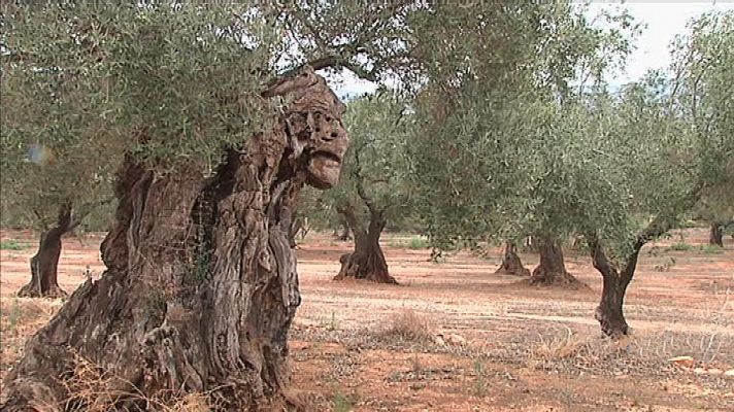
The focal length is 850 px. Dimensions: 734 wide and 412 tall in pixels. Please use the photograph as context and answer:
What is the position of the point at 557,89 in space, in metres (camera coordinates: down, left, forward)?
(-1.50, -2.44, 10.88)

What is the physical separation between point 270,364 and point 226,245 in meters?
1.42

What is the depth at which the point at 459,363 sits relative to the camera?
1245 centimetres

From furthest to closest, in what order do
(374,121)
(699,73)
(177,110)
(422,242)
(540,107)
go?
1. (422,242)
2. (374,121)
3. (699,73)
4. (540,107)
5. (177,110)

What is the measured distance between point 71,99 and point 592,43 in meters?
6.67

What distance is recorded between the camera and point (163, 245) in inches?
320

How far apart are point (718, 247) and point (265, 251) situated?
41.5 meters

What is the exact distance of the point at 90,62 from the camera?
20.2 feet

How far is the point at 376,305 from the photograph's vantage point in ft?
76.4

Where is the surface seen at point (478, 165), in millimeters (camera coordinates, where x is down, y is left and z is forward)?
(-403, -1107, 8383)

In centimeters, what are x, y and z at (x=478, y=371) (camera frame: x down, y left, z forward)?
(224, -152, 1148)

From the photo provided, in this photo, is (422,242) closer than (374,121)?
No

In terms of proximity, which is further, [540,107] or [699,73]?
[699,73]

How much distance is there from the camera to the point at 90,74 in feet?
20.0

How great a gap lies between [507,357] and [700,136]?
4.71 meters

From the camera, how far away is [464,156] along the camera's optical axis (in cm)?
837

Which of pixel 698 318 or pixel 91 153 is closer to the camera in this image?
pixel 91 153

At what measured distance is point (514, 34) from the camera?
851 centimetres

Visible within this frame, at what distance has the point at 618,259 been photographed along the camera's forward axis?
14258 mm

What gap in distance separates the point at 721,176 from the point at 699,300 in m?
13.6

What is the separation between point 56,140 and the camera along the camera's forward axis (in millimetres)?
6449

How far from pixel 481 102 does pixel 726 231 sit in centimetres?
2150

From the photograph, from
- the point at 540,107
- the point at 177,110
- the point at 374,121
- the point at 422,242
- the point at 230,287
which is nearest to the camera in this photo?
the point at 177,110
